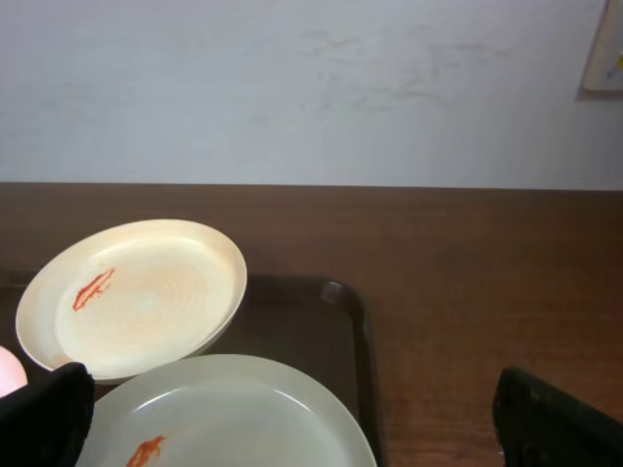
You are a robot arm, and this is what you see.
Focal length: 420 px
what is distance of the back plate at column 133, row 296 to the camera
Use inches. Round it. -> It's about 14 inches away.
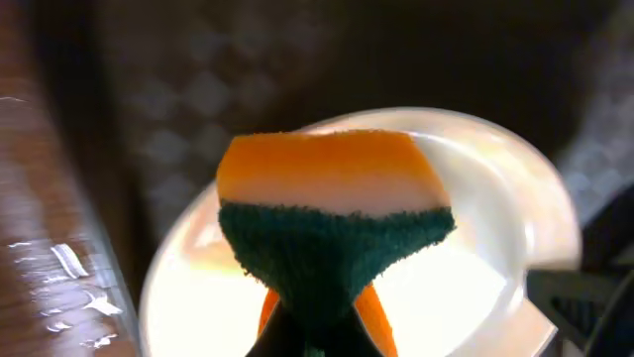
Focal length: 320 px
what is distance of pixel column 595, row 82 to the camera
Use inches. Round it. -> It's about 5 inches away.
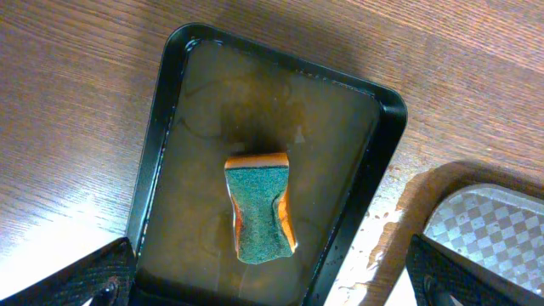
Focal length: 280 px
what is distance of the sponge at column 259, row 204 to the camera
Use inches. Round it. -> It's about 9 inches away.
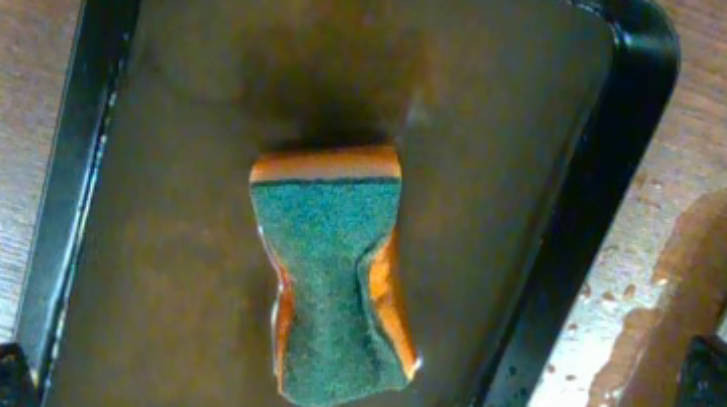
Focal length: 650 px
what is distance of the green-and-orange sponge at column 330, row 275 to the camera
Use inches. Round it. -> It's about 9 inches away.
